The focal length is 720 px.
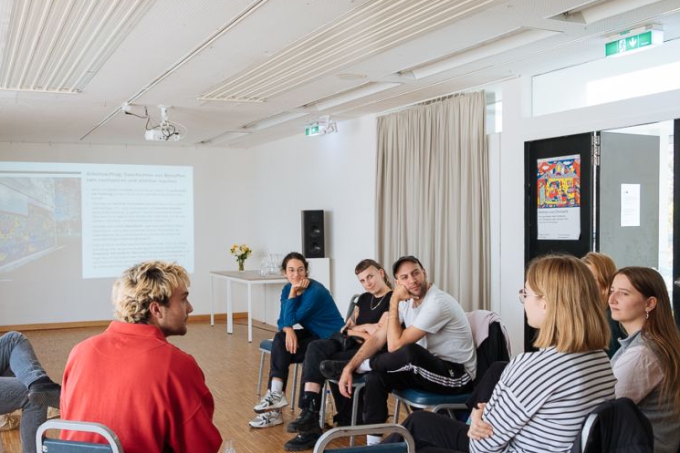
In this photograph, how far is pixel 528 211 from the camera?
214 inches

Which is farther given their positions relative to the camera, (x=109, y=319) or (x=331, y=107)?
(x=109, y=319)

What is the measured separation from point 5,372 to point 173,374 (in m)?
2.36

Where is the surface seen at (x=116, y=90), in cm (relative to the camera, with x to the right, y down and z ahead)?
(-181, -110, 578)

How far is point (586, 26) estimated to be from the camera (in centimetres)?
411

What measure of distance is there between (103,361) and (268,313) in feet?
24.7

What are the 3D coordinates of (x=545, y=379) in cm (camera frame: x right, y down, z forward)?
(59, 44, 211)

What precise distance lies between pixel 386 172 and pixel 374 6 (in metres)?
3.30

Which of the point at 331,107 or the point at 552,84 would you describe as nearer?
the point at 552,84

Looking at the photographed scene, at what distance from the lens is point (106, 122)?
7.64 metres

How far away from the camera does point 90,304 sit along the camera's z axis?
9.66m

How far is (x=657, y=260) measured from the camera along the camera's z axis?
4607 millimetres

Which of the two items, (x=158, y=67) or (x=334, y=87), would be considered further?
(x=334, y=87)

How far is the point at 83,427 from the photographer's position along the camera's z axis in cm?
180

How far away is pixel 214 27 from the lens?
13.1 ft

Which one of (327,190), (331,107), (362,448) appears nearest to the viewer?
(362,448)

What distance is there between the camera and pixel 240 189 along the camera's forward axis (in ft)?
34.1

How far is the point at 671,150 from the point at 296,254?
8.49 ft

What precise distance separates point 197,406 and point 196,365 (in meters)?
0.12

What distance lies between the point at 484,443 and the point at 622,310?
972mm

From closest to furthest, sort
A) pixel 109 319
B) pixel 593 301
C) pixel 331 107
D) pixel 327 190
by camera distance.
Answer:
pixel 593 301 < pixel 331 107 < pixel 327 190 < pixel 109 319

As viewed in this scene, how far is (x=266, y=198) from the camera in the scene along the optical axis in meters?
9.84

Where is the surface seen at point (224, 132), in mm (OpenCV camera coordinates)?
(-1391, -1134, 8682)
